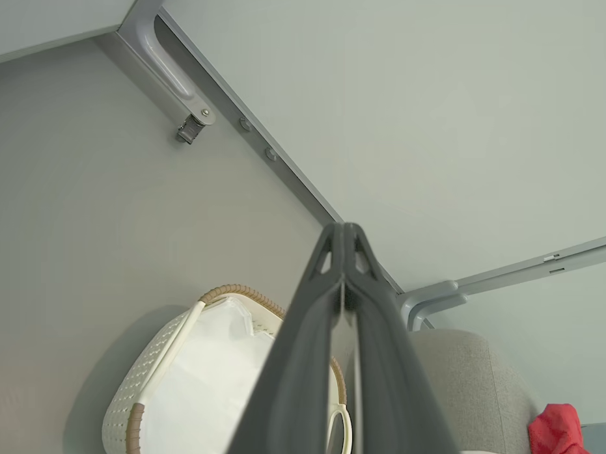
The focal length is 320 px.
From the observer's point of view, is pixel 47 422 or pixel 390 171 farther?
pixel 390 171

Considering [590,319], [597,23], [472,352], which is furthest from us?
[590,319]

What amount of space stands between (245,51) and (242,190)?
279 mm

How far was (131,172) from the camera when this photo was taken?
0.542 meters

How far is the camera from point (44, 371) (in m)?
0.384

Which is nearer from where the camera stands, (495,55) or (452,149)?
(495,55)

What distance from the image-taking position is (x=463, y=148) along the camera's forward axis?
612 mm

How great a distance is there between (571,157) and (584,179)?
0.063 m

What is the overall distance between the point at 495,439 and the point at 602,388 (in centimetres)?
92.0

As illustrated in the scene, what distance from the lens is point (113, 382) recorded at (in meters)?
0.427

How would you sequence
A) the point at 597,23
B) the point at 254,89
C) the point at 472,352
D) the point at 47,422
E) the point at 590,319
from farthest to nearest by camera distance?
the point at 590,319 > the point at 254,89 > the point at 472,352 > the point at 597,23 > the point at 47,422

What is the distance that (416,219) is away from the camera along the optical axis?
29.82 inches

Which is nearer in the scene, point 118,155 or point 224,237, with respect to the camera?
point 118,155

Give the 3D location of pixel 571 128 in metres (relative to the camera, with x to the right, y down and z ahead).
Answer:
(0.493, -0.181, 0.525)

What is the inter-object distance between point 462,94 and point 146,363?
63.0 centimetres

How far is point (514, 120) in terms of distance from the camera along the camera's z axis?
1.798 ft

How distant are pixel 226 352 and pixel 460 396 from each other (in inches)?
15.92

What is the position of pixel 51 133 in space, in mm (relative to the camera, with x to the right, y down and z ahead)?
(-359, -134, 473)

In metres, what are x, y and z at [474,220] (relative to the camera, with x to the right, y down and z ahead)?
(0.405, -0.016, 0.713)

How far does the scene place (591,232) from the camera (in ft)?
2.130

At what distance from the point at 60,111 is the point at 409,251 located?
770 mm

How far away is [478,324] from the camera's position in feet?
3.139

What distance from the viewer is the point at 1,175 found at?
0.416 meters
